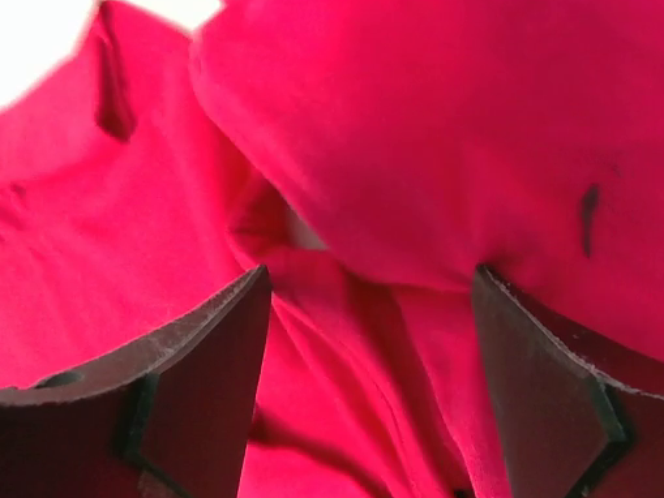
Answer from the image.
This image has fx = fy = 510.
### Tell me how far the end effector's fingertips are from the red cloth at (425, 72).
about 61 mm

